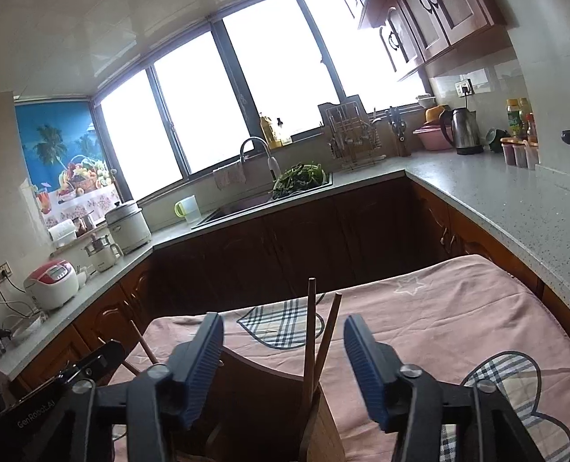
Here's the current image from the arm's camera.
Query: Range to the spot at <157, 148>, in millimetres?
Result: 2082 millimetres.
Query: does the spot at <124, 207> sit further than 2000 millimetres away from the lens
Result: No.
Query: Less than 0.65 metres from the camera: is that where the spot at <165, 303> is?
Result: No.
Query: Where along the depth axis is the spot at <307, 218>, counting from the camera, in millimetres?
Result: 1297 millimetres.
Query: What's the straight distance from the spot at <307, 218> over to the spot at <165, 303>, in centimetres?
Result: 96.0 centimetres.
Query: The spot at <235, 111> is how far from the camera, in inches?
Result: 75.2 inches.
